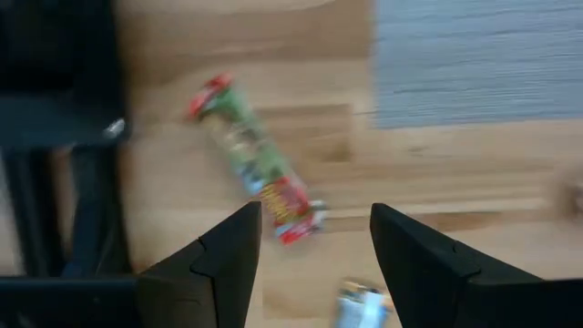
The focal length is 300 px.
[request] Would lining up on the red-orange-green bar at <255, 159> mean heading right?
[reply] nope
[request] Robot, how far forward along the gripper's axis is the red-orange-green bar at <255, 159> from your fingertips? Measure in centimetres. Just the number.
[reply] 11.8
